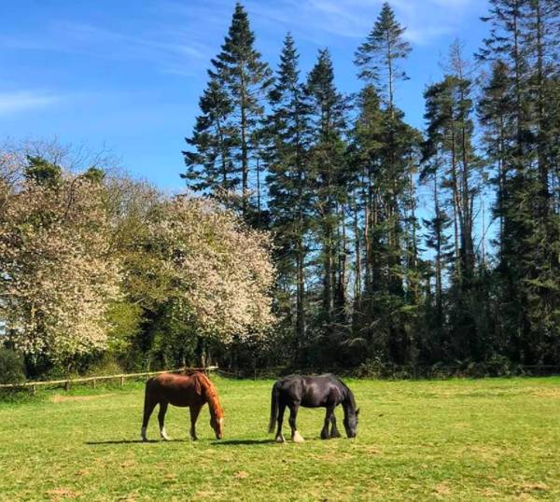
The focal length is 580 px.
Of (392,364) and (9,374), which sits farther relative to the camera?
(392,364)

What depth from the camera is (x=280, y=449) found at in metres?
11.3

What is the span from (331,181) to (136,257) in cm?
1836

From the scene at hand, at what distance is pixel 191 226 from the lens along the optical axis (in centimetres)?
4006

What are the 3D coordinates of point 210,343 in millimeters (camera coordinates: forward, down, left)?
(44375, 7123, 5334)

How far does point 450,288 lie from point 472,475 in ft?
112

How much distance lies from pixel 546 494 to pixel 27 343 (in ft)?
81.0

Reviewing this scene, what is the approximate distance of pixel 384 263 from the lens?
45.5 meters

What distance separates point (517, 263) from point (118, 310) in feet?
83.8

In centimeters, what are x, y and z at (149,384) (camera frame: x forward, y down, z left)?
(1300, 301, 293)

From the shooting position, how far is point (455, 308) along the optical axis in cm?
4081

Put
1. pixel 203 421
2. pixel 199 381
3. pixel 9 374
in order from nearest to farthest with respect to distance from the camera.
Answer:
pixel 199 381
pixel 203 421
pixel 9 374

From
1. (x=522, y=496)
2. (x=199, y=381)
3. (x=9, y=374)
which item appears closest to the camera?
(x=522, y=496)

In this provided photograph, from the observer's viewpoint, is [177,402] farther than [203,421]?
No

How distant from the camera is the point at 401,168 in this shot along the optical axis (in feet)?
147

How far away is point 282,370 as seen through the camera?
44.8 meters

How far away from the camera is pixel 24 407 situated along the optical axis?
24.1m

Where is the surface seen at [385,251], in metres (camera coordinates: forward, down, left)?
(44.59, 0.04, -8.09)

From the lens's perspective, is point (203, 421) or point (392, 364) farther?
point (392, 364)

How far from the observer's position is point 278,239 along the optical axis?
1837 inches

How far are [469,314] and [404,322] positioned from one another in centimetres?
452

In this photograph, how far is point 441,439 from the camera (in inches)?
506

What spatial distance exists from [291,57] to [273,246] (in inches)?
673
